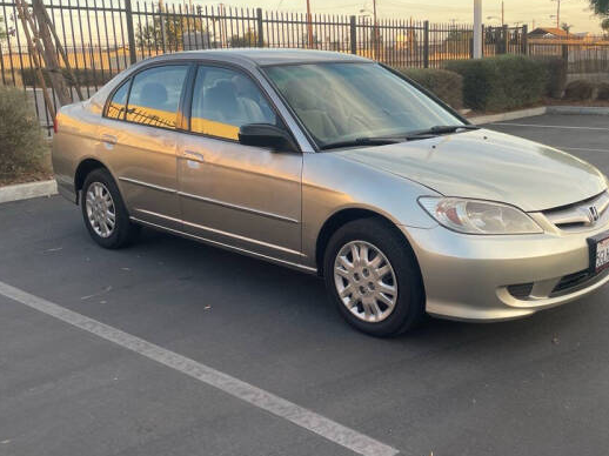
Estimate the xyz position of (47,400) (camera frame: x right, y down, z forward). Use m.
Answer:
(-1.23, 0.83, 3.61)

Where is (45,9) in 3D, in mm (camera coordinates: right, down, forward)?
(-3754, -3169, 10770)

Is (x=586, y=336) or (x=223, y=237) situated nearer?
(x=586, y=336)

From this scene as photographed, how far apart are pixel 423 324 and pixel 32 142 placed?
5991 millimetres

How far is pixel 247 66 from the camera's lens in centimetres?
497

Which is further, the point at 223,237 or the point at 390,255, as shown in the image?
the point at 223,237

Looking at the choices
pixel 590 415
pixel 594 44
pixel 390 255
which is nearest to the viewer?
pixel 590 415

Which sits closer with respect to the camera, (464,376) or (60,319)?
(464,376)

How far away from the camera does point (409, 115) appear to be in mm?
5152

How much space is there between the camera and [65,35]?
11.4 m

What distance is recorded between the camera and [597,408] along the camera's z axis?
3.33 m

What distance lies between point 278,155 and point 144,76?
1804 mm

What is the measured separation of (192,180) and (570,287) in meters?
2.62

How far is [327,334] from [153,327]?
107 cm

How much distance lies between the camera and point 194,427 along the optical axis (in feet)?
10.9

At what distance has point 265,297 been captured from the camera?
4945mm

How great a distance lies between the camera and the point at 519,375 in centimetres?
369

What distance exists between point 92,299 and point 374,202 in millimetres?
2180

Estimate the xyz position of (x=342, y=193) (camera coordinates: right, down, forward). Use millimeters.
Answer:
(219, -198, 4159)

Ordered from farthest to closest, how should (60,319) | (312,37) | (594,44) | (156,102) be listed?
1. (594,44)
2. (312,37)
3. (156,102)
4. (60,319)

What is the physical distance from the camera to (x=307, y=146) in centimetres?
447

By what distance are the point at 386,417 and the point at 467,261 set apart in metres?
0.91

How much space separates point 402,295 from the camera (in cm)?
394
